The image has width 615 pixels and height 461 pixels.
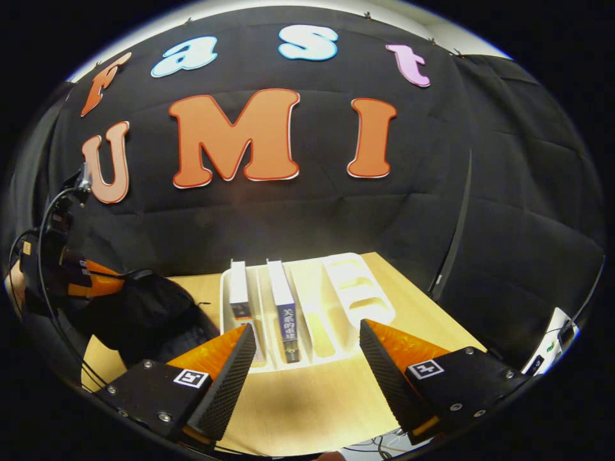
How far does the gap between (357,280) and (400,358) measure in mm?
392

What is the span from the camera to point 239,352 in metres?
0.097

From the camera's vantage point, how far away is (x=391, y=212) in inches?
28.75

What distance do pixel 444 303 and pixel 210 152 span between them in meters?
1.276

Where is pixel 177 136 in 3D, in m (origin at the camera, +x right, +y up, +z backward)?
(-0.327, 0.276, -0.394)

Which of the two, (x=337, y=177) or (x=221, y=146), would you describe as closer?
(x=221, y=146)

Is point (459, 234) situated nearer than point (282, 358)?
No

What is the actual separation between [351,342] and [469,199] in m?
0.838

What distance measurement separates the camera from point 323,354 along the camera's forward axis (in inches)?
15.60

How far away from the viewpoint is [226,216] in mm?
571

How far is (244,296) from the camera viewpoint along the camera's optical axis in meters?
0.297

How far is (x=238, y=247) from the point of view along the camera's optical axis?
25.52 inches

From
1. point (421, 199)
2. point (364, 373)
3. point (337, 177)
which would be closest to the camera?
point (364, 373)

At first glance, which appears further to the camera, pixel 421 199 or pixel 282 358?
pixel 421 199

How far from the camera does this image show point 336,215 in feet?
2.193

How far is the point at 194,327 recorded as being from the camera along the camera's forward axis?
1.273 feet

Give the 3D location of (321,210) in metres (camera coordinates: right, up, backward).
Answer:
(0.043, 0.072, -0.639)

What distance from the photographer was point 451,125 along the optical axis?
1.832ft

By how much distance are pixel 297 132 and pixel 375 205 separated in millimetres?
384

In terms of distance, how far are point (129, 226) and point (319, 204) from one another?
610mm

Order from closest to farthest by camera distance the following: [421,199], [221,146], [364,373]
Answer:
[364,373], [221,146], [421,199]

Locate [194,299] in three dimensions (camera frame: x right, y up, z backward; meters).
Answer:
(-0.370, -0.257, -0.569)

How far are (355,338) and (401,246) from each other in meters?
0.602
